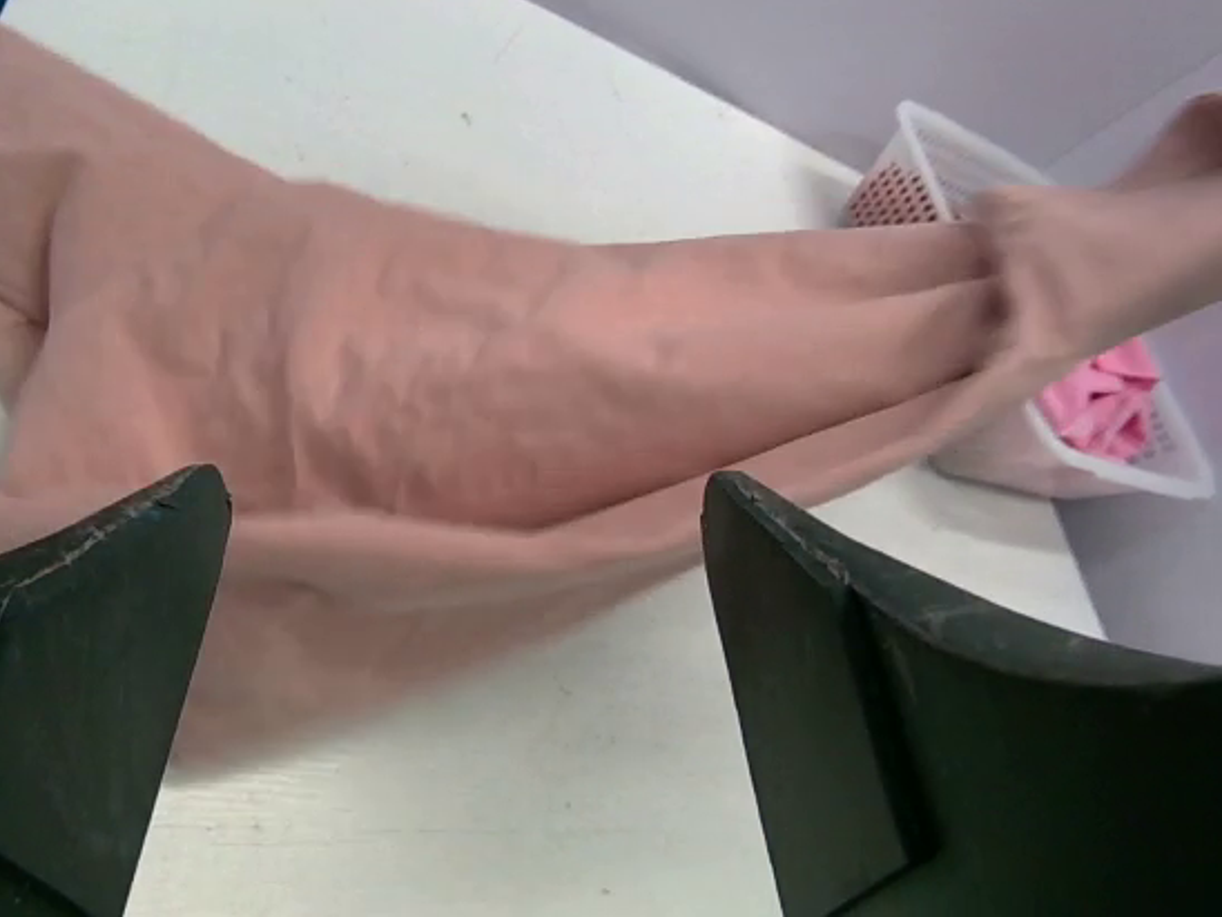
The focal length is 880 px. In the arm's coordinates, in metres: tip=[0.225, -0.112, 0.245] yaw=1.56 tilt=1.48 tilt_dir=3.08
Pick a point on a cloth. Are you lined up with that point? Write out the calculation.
Cloth: pixel (208, 313)
Where the gripper would land, going straight down: (146, 737)
Gap right in the image ~ -0.023 m (as if seen from straight overhead; perspective puts the point's pixel right of the landing spot)
Gap up in the image ~ 0.144 m
Image right, in the arm's axes = (cos(yaw), sin(yaw)) = (cos(1.56), sin(1.56)) = (0.011, 1.000)
Image up, in the arm's axes = (-sin(yaw), cos(yaw)) = (-1.000, 0.011)
Move = gap right * image right + gap up * image up = -0.023 * (0.011, 1.000) + 0.144 * (-1.000, 0.011) = (-0.144, -0.021) m
Target = tip + move = (0.225, -0.112) + (-0.144, -0.021) = (0.081, -0.133) m
Length of the move = sqrt((-0.144)**2 + (-0.021)**2) = 0.146 m
Lined up (within 0.02 m)? 0.146 >= 0.02, so no
